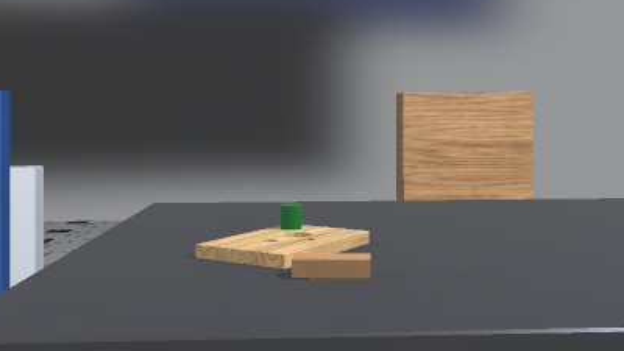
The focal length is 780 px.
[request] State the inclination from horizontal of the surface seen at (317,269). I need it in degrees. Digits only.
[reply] 90
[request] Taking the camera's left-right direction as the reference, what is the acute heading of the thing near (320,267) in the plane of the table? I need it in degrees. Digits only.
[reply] 6
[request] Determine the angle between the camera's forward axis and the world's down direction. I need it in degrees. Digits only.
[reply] 85
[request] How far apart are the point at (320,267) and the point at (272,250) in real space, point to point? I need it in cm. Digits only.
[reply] 7
